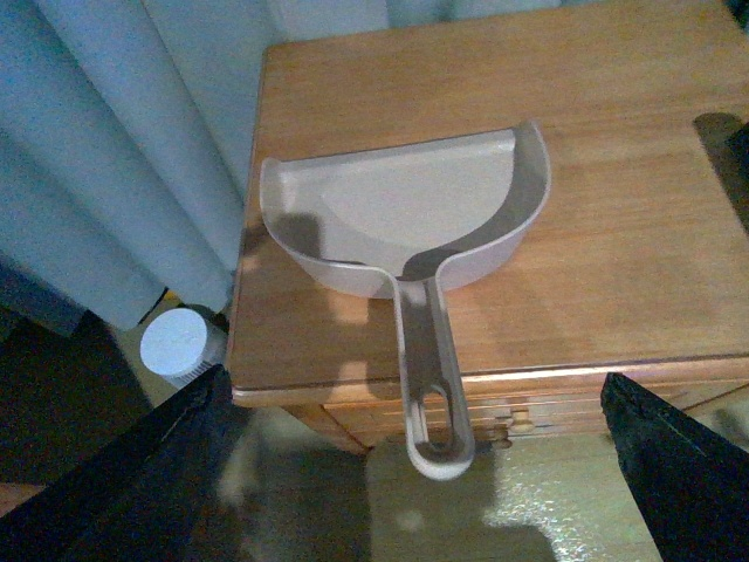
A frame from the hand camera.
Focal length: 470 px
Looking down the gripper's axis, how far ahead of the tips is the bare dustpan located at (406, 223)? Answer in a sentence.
The approach-axis offset between the TCP and the bare dustpan located at (406, 223) is 0.28 m.
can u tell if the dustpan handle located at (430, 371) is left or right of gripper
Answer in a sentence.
For alignment with the dustpan handle located at (430, 371), the direction of travel is right.
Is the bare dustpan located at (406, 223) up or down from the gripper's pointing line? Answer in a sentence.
For pointing at the bare dustpan located at (406, 223), the required vertical shift in the end effector's frame is down.
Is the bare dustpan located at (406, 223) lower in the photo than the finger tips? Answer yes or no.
No.
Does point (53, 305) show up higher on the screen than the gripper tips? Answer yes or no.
Yes.
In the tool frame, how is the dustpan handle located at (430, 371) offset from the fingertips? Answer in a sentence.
Measured from the fingertips in the tool frame, the dustpan handle located at (430, 371) lies 0.02 m to the right, 0.09 m down and 0.11 m forward.
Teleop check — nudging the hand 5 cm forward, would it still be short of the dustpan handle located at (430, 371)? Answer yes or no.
Yes.
